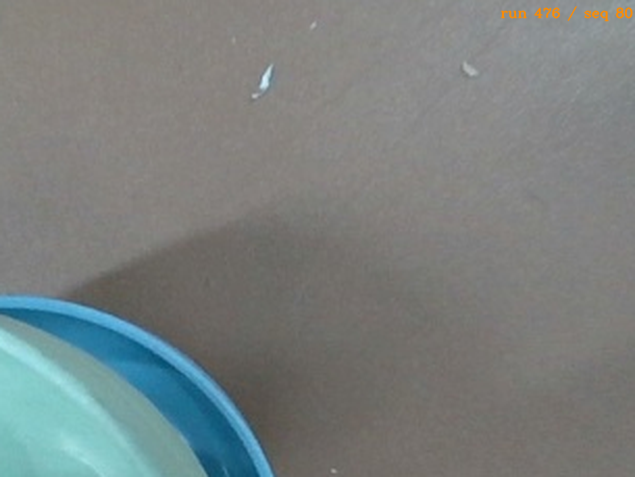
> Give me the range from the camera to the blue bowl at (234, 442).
~0.203 m.
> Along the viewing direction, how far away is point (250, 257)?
~0.232 m.
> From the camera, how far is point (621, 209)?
~0.227 m.
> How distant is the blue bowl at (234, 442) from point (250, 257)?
~0.055 m.
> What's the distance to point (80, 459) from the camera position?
~0.184 m.
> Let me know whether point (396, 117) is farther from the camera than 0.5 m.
Nope.
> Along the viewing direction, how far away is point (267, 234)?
~0.231 m.
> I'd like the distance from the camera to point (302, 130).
~0.231 m.
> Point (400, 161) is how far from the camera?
~0.230 m.
